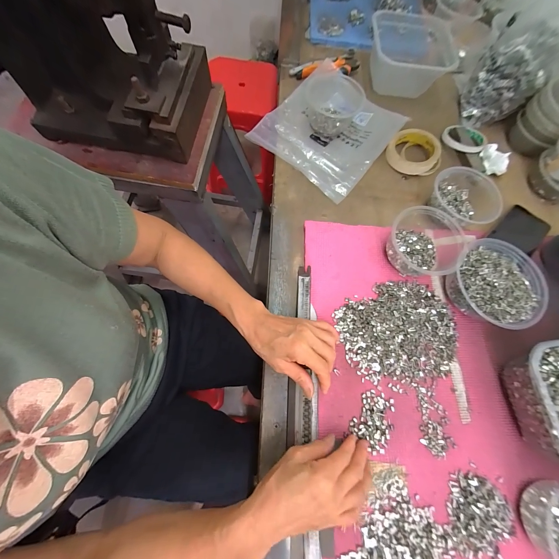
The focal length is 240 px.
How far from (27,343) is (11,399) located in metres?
0.049

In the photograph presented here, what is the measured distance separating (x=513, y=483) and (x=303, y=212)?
0.497 metres

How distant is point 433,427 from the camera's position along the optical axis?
0.338m

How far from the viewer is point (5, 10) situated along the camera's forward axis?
1.130ft

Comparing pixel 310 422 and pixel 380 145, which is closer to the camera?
pixel 310 422

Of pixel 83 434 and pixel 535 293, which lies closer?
pixel 83 434

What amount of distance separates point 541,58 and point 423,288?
518mm

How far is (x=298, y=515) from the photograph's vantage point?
0.790 ft

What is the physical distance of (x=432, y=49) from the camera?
23.69 inches

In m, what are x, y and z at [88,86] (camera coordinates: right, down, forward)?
(-0.344, -0.348, 0.431)

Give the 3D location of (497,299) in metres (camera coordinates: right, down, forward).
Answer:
(0.312, 0.029, 0.343)

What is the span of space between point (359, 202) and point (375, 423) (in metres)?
0.369

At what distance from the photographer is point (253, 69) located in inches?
34.09

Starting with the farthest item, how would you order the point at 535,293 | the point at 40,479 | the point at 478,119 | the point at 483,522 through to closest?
the point at 478,119, the point at 535,293, the point at 483,522, the point at 40,479

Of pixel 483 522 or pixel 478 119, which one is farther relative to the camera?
pixel 478 119

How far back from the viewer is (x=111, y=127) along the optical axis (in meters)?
0.436

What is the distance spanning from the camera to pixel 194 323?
541 mm

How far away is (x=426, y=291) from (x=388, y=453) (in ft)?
0.810

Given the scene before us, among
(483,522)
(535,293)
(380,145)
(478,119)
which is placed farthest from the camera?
(478,119)

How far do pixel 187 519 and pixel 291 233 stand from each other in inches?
16.11

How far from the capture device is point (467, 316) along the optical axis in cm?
38.7

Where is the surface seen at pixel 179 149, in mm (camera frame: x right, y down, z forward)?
(-195, -252, 466)

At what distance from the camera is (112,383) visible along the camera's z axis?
276 mm
